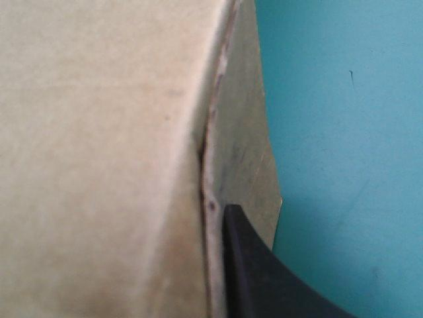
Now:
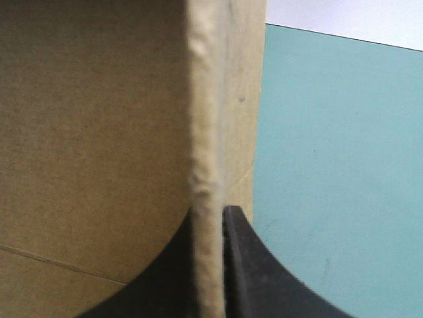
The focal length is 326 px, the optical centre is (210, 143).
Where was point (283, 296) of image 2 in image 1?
on the gripper
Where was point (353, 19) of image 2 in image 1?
out of view
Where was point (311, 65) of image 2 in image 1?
out of view
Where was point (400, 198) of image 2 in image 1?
out of view
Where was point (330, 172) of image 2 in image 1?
[354, 90]
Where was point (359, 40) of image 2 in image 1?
out of view
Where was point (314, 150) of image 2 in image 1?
[324, 57]
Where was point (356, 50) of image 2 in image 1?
out of view
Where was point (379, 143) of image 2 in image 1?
out of view
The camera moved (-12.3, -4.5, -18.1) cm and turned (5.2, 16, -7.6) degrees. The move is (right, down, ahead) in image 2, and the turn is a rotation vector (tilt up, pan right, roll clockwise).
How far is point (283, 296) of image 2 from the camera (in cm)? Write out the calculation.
In image 1: it moves with the camera, so can't triangulate
Estimated depth ≈ 6.7 cm
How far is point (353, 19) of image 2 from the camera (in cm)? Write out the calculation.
In image 1: out of view, so can't triangulate
Estimated depth ≈ 54.6 cm
